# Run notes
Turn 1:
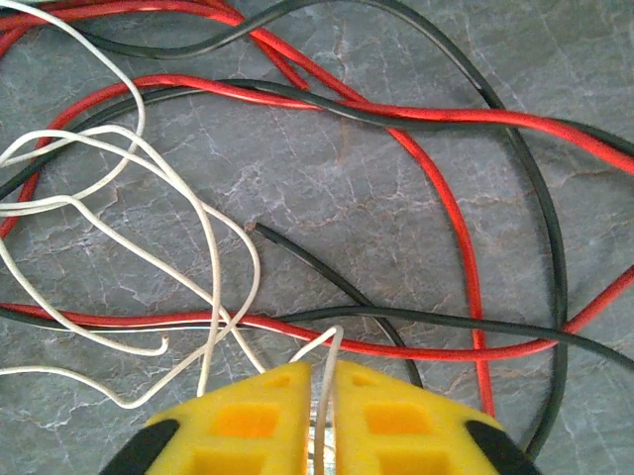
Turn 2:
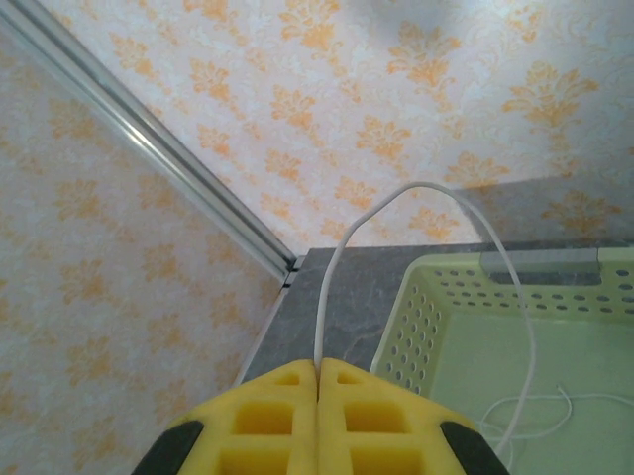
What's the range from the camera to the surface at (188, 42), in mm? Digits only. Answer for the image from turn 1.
124
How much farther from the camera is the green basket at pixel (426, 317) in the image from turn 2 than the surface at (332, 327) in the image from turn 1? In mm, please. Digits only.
235
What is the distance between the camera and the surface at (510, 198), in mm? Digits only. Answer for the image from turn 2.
362
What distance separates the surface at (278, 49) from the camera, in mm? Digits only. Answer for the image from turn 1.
116
